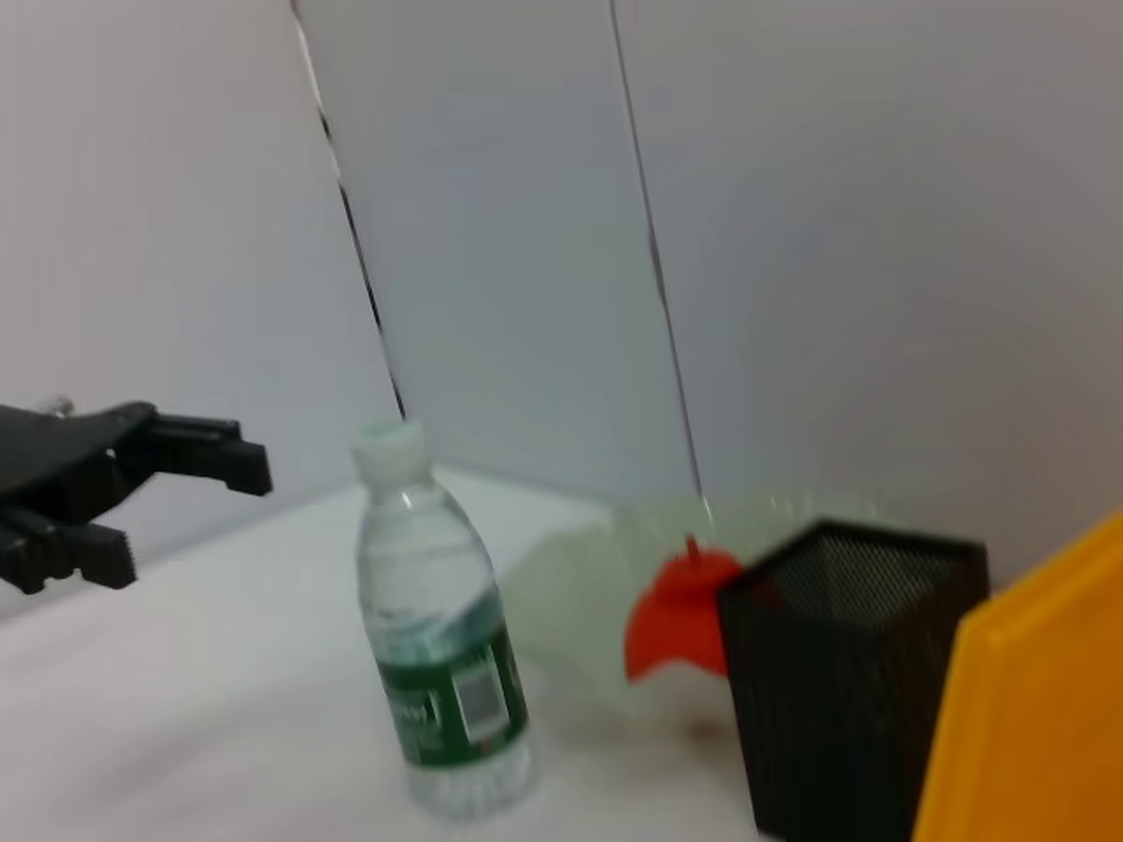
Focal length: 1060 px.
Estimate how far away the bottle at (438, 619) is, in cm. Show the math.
Physical size ~ 5.8 cm
Endpoints: (369, 637), (500, 604)
Size in pixels = sqrt((500 - 369)**2 + (637 - 604)**2) = 135 px
Depth = focal length * physical size / size in pixels = 1060 * 5.8 / 135 = 45.5 cm
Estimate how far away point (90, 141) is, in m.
0.86
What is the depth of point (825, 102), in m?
0.55
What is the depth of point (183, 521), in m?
0.93
